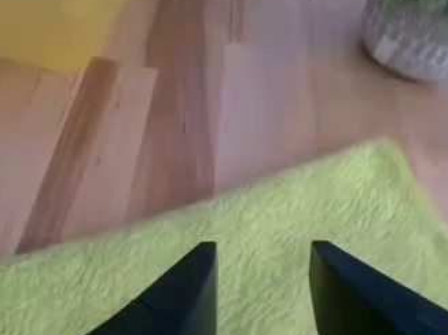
Operator: Is the flat towel at (263, 284) still farther away than 6 centimeters along the line the tool tip is pointing? Yes or no?
Robot: yes
Operator: In the camera's picture, would you move the gripper up or down to point at the flat towel at (263, 284)? Answer in a sentence.
Robot: The answer is down.
